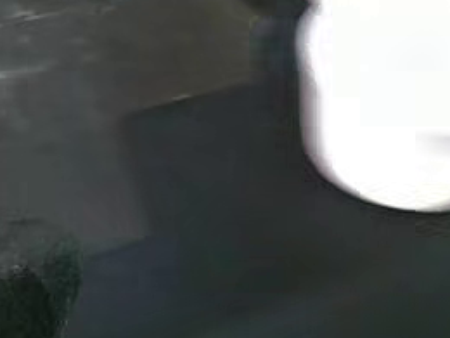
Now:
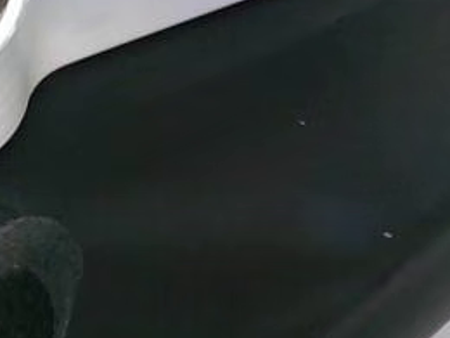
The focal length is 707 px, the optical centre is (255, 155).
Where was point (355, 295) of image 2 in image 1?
out of view
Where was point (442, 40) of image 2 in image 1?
out of view
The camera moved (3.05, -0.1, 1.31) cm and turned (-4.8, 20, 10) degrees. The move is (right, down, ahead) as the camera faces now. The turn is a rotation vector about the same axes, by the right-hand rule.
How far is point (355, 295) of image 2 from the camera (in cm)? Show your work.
In image 1: out of view, so can't triangulate
Estimated depth ≈ 18.6 cm
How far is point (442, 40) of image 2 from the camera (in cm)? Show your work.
In image 1: out of view, so can't triangulate
Estimated depth ≈ 25.4 cm
